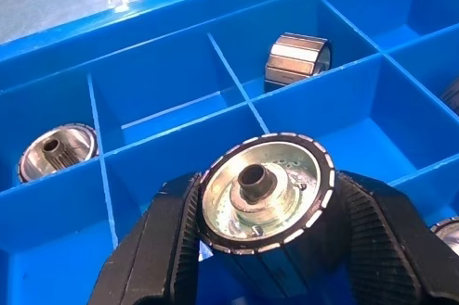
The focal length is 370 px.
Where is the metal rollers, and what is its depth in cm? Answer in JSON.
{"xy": [261, 192], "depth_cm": 8.2}
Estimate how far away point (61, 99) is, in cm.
15.4
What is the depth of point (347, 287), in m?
0.114
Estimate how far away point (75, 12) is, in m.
0.291
